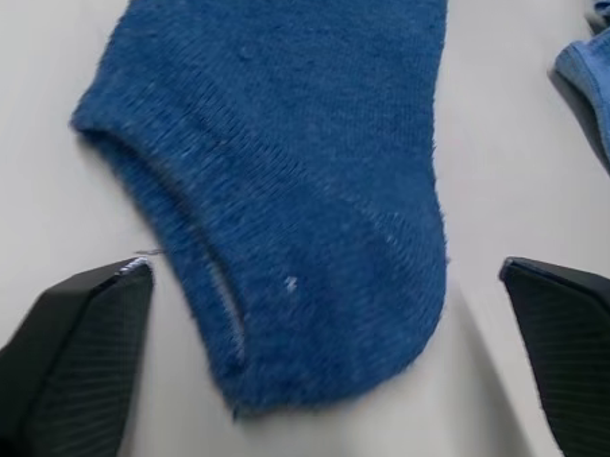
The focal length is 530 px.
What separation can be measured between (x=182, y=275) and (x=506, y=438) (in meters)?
0.076

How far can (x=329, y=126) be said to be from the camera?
122 mm

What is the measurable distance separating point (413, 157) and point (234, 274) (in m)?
0.059

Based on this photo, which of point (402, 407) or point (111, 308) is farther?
point (402, 407)

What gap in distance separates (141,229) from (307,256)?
32 millimetres

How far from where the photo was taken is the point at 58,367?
0.062 meters

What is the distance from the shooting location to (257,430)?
0.094 m

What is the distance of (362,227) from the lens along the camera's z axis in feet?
0.353

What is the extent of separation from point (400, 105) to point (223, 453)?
0.093m

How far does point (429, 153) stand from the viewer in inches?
5.34

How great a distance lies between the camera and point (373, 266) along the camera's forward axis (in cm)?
10.6

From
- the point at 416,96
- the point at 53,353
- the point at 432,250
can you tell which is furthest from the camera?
the point at 416,96

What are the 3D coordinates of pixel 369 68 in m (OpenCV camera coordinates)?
(0.017, -0.042, 0.138)

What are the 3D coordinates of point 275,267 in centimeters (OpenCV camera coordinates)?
(-0.6, 0.7, 9.9)

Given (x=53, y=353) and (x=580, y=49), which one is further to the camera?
(x=580, y=49)

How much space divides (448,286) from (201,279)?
0.058 m

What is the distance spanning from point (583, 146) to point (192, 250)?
0.129 metres

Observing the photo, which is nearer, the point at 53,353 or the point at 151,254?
the point at 53,353

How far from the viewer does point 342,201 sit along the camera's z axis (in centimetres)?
10.9

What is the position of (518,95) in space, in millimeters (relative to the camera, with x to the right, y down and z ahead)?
(66, -41, 162)

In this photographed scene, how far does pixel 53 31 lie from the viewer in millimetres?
110

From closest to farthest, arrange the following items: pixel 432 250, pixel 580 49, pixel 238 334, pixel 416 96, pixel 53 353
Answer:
pixel 53 353
pixel 238 334
pixel 432 250
pixel 416 96
pixel 580 49

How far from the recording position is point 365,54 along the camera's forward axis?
0.139 metres
